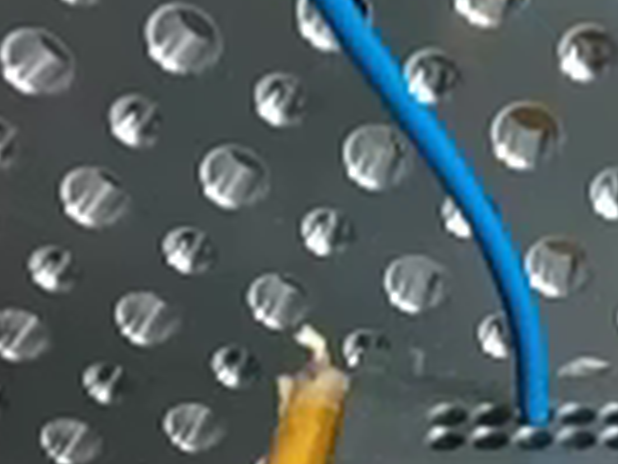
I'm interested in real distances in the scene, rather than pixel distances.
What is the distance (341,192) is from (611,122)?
0.124ft

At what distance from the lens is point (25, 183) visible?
20.0 centimetres

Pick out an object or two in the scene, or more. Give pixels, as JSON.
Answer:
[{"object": "blue cable", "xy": [332, 6]}]

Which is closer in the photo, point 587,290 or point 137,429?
point 587,290

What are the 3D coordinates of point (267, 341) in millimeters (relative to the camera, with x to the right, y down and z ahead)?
(-6, 16, 204)

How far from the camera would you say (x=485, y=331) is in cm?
19.6

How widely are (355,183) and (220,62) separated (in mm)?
23

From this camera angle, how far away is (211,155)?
0.191 metres

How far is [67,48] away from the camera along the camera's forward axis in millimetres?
187

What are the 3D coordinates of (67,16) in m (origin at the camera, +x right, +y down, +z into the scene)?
(-0.030, -0.027, 0.185)

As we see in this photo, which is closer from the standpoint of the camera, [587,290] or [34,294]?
[587,290]

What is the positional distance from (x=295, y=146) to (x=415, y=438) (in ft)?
0.241

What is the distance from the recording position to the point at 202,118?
7.39 inches

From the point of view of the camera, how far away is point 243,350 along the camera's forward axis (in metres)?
0.210

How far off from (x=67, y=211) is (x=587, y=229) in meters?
0.071

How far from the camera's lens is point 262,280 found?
7.87 inches

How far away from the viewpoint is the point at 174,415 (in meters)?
0.217
